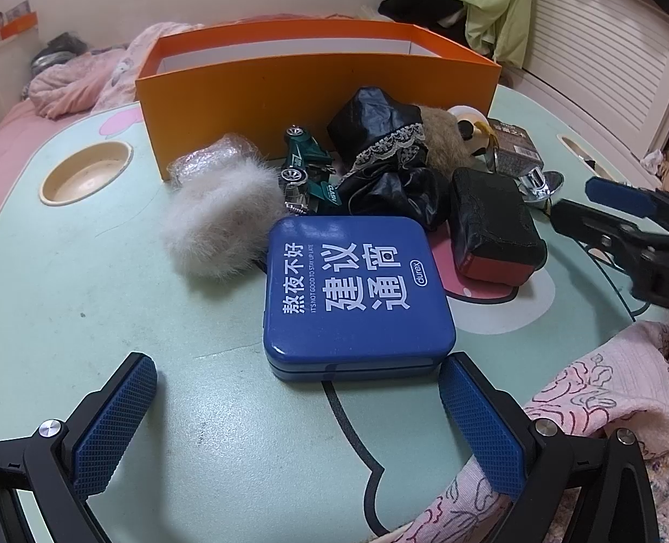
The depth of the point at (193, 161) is 153 mm.
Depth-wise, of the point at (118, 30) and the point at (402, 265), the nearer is the point at (402, 265).
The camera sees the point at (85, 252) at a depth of 144 mm.
